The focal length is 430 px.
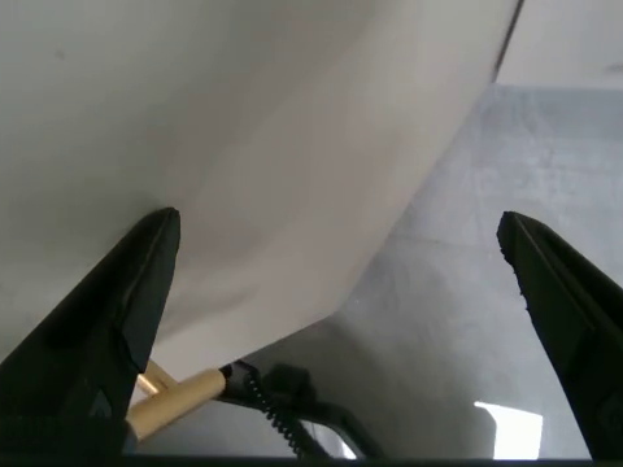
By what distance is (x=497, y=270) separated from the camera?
25.84 inches

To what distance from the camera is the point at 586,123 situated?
626 mm

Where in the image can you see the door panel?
[158,130]

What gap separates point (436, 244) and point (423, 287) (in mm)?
72

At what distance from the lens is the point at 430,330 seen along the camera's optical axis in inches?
26.64

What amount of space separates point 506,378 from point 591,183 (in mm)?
318

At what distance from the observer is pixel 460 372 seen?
660mm

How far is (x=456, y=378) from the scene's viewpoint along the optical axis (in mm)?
661

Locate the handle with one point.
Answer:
(177, 397)

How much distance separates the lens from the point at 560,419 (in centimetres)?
61.6

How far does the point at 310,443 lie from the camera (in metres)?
0.470

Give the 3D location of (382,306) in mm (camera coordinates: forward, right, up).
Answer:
(699, 117, -121)

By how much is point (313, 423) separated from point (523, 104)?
1.821ft

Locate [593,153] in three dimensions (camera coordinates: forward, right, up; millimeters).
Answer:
(623, 418, 118)

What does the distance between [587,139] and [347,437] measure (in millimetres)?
545

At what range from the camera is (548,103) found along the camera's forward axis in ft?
2.105
